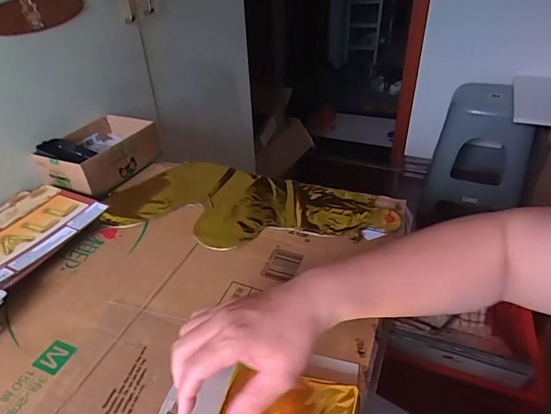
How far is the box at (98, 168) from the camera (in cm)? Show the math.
Edge pixels: (41, 179), (156, 126)
True size ≈ 22.8 cm
Size in pixels = √((156 − 41)² + (179 − 126)²) = 127 px
Focal length ≈ 390 px
Distance from the camera = focal length × true size / size in pixels = 390 × 22.8 / 127 = 70.0 cm
